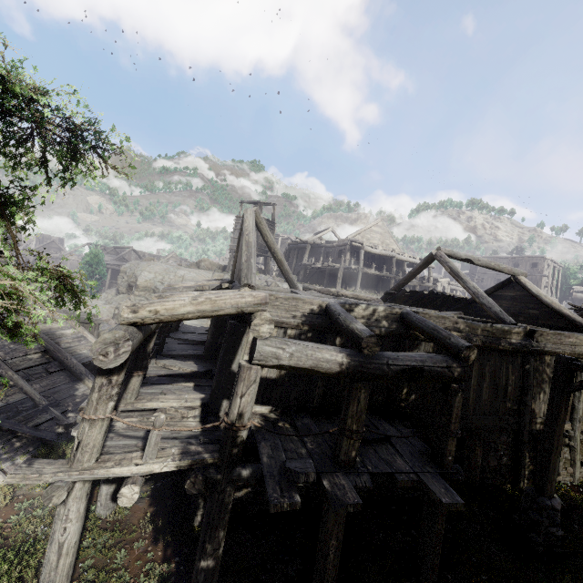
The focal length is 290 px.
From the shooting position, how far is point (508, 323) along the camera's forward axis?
396 inches

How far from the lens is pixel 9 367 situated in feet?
35.3

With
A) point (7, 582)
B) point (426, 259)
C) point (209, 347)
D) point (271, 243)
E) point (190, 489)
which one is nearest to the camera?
point (190, 489)

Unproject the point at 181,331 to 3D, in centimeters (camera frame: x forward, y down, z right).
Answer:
(1581, 215, -595)

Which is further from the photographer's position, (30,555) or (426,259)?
(426,259)

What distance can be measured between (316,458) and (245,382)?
2220 mm

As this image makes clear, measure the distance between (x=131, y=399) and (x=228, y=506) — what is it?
361 centimetres

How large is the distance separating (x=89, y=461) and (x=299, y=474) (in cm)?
339

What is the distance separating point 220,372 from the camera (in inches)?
283

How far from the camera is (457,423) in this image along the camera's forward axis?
620 cm

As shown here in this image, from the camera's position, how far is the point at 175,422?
6.73m

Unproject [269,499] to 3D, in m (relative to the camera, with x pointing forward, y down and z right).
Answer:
(4.47, 3.19, -0.34)

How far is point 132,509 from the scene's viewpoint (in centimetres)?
730

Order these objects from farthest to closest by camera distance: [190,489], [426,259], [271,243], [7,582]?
[426,259], [271,243], [7,582], [190,489]

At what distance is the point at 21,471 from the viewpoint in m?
4.43

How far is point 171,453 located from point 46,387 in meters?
9.37

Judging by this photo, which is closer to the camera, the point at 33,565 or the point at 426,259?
the point at 33,565

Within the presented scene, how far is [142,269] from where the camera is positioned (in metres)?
30.5

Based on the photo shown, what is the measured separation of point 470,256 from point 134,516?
1635 centimetres

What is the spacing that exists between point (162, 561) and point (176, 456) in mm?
3045

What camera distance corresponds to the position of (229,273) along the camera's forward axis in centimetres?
2911

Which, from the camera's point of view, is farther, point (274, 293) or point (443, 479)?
point (274, 293)

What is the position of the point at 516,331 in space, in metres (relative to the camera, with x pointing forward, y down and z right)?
(9.50, 1.29, 7.35)
